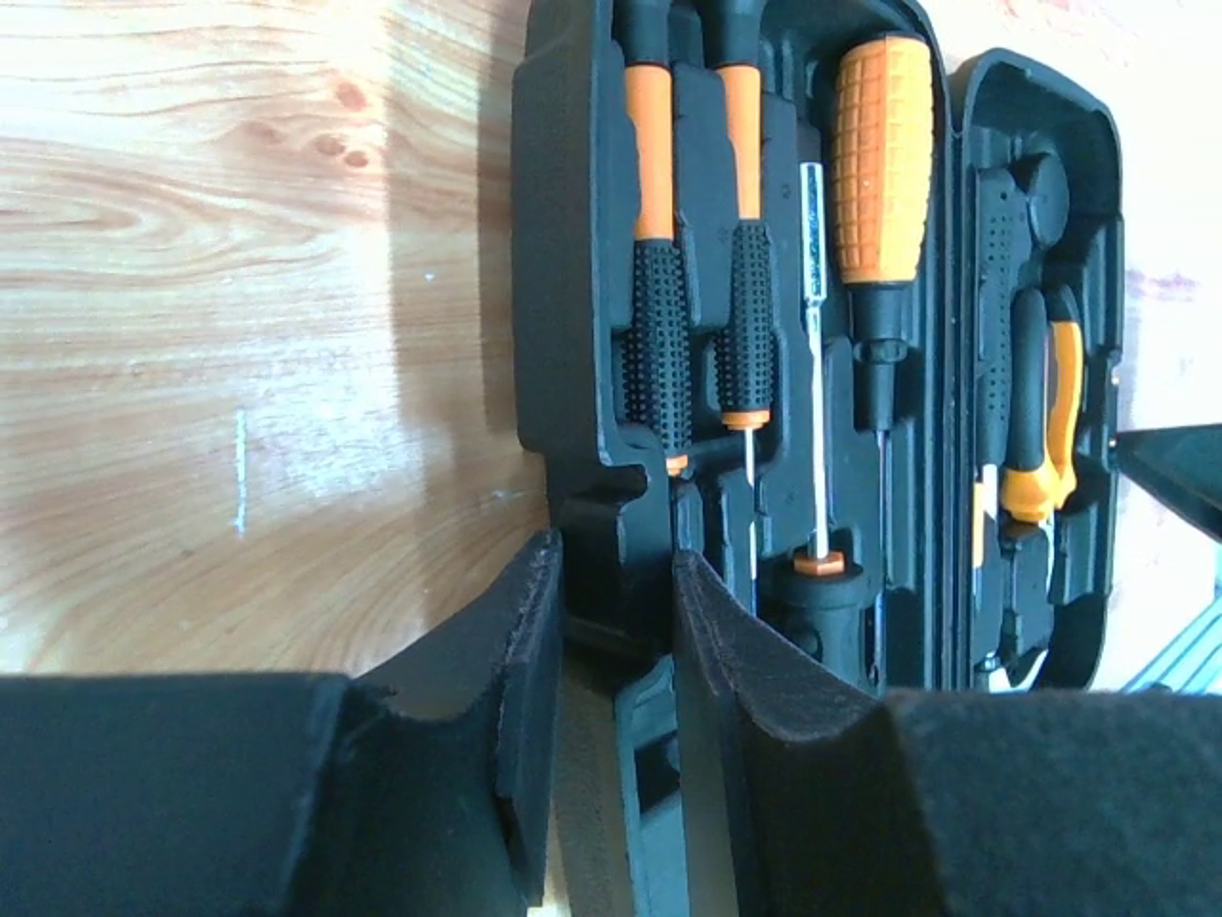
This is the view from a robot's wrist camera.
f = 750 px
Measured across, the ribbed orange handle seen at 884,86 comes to 0.025 m.
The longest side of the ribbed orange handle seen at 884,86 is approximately 0.061 m.
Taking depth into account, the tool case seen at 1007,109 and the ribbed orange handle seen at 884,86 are 0.114 m apart.
